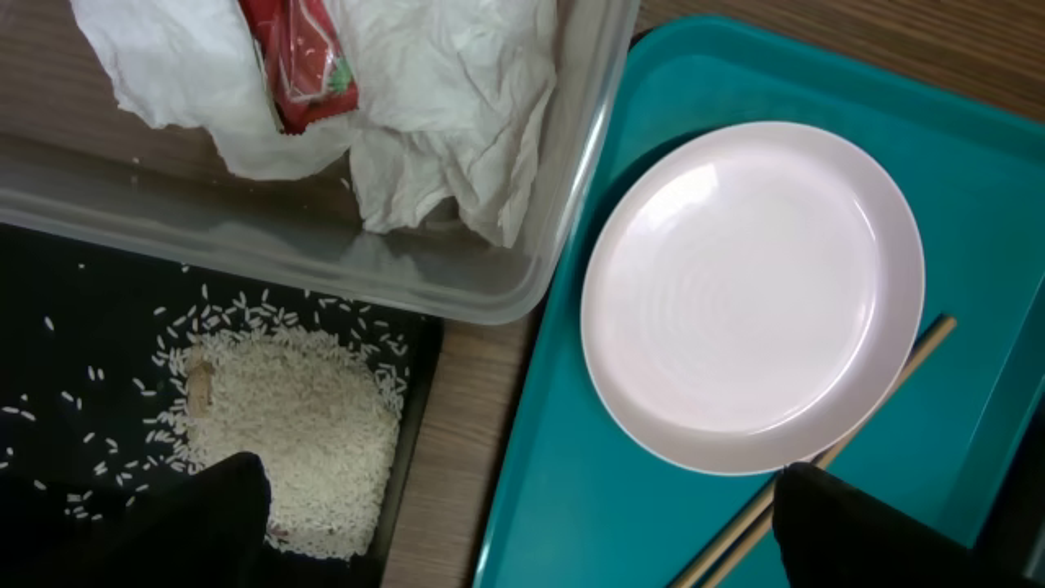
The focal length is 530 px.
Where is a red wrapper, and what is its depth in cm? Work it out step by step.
Location: (314, 90)
Opposite edges: (263, 69), (339, 43)
Size in pixels = √((339 - 263)² + (69 - 43)²) = 80 px
Actual size ≈ 3.3 cm
Distance = focal length · actual size / size in pixels = 530 · 3.3 / 80 = 21.9 cm
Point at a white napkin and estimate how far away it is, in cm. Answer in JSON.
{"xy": [451, 62], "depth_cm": 22.7}
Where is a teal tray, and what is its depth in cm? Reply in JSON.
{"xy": [604, 515], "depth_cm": 31.2}
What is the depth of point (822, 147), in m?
0.27
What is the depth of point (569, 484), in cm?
30.5
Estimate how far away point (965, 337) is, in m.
0.31
